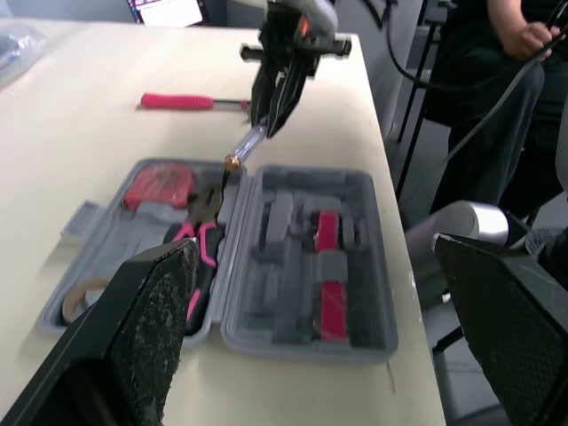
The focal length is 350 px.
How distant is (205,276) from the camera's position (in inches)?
10.12

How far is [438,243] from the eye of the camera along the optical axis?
0.343 feet

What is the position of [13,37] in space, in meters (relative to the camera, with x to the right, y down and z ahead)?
(-0.459, -0.298, 0.577)

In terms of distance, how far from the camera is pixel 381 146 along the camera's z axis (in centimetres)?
41.2

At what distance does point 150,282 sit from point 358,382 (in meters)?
0.194

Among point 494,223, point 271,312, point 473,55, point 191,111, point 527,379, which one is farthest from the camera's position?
point 473,55

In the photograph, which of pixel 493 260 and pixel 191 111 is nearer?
pixel 493 260

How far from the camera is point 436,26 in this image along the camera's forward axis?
92.5 cm

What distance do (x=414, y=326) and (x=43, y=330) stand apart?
25.8cm

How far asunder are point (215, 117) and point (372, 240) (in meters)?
0.275

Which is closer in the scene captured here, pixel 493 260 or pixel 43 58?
pixel 493 260

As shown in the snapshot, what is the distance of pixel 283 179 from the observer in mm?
341

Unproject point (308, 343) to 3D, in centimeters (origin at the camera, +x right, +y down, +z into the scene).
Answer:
(1.4, 8.3, 22.5)

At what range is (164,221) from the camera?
301mm

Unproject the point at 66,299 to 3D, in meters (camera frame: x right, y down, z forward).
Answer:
(-0.154, 0.059, 0.241)

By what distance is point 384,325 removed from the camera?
0.761 ft

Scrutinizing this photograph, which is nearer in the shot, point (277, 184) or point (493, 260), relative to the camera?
point (493, 260)

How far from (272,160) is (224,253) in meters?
0.147

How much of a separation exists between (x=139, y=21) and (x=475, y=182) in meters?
0.955

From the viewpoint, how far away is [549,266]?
1.010ft

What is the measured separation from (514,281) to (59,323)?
0.271 metres

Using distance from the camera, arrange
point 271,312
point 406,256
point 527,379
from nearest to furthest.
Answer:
point 527,379, point 271,312, point 406,256

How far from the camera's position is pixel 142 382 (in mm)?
64
